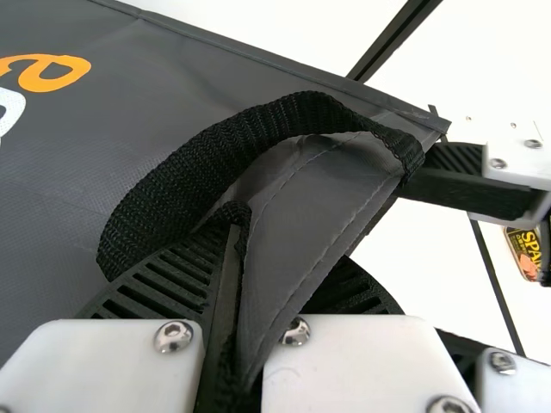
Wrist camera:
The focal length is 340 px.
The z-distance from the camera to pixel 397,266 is 41.5 centimetres.
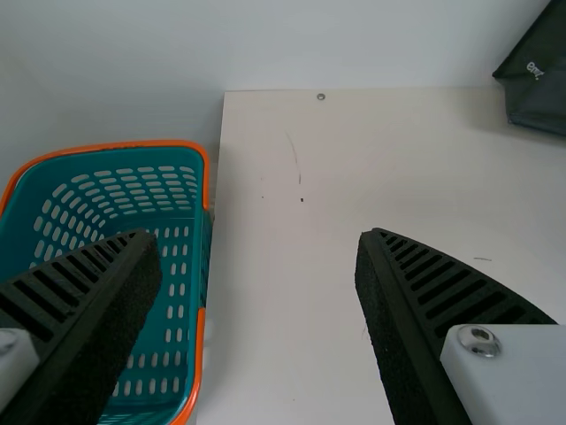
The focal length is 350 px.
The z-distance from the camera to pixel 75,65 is 53.9 centimetres.
